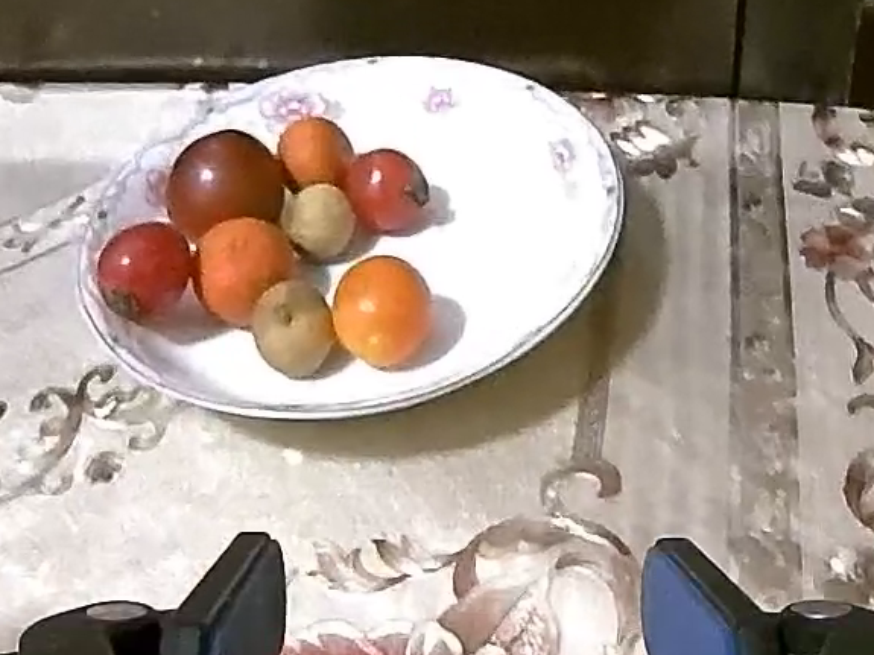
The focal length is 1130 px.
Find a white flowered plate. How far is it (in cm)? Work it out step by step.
Pixel: (522, 228)
Edges: (85, 312), (616, 167)
Span in the image = √((616 − 85)² + (312 − 167)²) = 550 px
Actual span ≈ 17.6 cm
Depth = focal length × actual span ÷ span in the image = 1130 × 17.6 ÷ 550 = 36.2 cm
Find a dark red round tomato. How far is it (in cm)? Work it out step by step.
Pixel: (142, 269)
Edges: (108, 305), (180, 233)
Span in the image = √((180 − 108)² + (305 − 233)²) = 102 px
Actual span ≈ 3.2 cm
Depth = focal length × actual span ÷ span in the image = 1130 × 3.2 ÷ 102 = 35.5 cm
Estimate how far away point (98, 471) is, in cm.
33.3
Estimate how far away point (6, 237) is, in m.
0.420
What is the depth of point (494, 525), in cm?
30.6
